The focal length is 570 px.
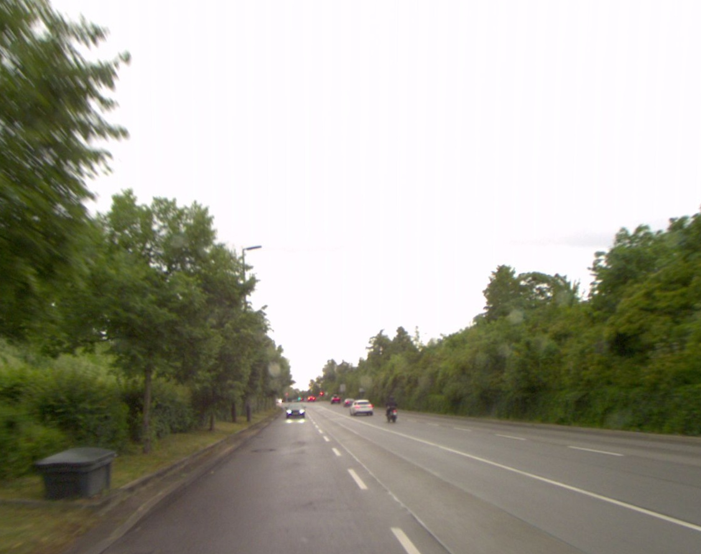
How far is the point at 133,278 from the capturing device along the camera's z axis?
1090 cm

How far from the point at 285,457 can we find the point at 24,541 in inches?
422

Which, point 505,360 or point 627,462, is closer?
point 627,462

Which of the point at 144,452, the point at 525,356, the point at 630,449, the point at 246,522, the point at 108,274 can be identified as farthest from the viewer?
the point at 525,356

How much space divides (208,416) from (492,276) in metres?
63.0

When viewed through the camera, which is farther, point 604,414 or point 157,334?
point 604,414

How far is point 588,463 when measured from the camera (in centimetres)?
1324

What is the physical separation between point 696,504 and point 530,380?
20.1 meters

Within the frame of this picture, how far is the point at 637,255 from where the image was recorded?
2631 centimetres

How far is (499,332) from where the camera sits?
38.4 m

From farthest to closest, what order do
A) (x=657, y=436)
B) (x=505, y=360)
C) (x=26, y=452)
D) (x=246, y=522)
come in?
(x=505, y=360) > (x=657, y=436) > (x=26, y=452) > (x=246, y=522)

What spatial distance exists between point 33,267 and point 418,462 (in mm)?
11121

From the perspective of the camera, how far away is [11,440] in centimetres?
757

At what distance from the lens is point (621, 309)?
82.3 feet

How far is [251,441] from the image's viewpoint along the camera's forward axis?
22.8 m

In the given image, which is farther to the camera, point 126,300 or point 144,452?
point 144,452

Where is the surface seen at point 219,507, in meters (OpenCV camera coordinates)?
(-2.14, 3.66, 8.44)

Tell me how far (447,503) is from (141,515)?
4709 millimetres

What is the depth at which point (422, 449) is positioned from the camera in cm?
1774

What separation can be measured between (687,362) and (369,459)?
1031 centimetres

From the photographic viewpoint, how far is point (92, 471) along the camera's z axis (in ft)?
22.6

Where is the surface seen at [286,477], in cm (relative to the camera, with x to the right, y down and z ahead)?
(-142, 429, 1159)

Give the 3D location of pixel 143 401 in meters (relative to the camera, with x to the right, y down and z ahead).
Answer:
(-5.82, 3.38, 14.94)
